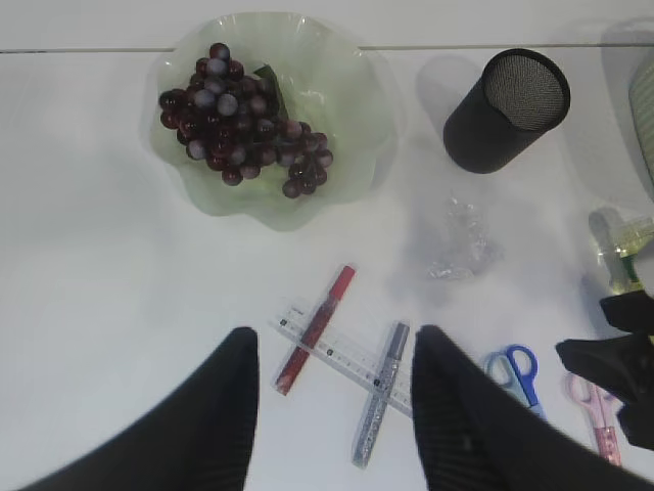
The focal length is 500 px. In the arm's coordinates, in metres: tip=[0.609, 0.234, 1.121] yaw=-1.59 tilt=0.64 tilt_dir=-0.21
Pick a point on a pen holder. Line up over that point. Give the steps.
Pen holder: pixel (508, 112)
Spot straight below the gripper: (274, 362)
Error right in the picture ≈ 0.214 m
Error up in the picture ≈ 0.237 m
Picture right, in the arm's axes = (cos(yaw), sin(yaw)) = (cos(-1.59), sin(-1.59)) = (-0.019, -1.000)
Picture up, in the arm's axes = (-sin(yaw), cos(yaw)) = (1.000, -0.019)
Move = error right · picture right + error up · picture up = 0.214 · (-0.019, -1.000) + 0.237 · (1.000, -0.019) = (0.233, -0.219) m
New position = tip + move = (0.609, 0.234) + (0.233, -0.219) = (0.842, 0.015) m
Distance to move = √(0.233² + (-0.219)²) = 0.320 m
Lined up before the move (within 0.02 m)? 0.320 ≥ 0.02, so no
